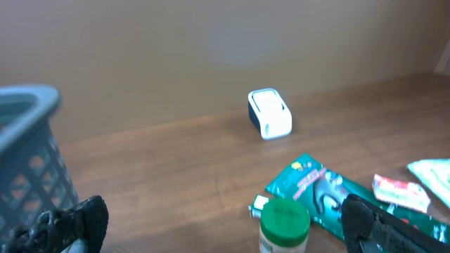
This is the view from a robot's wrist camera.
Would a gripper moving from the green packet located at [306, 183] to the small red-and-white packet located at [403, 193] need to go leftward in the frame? no
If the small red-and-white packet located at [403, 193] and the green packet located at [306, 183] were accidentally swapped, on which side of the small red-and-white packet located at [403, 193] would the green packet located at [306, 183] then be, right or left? right
